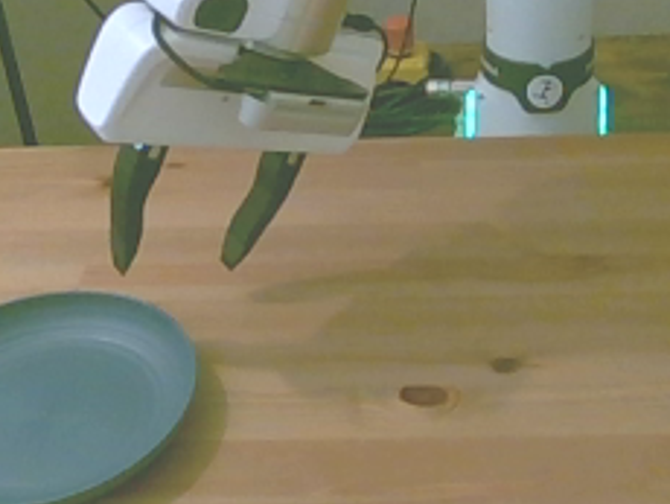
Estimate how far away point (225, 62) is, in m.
0.676
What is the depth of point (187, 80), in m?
0.666
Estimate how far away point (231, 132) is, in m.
0.705
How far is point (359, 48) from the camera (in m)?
0.740
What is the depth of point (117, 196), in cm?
71.2
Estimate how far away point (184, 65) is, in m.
0.659
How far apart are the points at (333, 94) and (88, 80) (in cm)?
16.5
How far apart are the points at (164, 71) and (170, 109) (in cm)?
2.5
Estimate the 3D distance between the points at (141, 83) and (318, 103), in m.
0.134
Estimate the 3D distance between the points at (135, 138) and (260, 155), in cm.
10.6
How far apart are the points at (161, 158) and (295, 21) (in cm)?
11.9
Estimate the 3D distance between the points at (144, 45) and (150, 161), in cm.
8.8
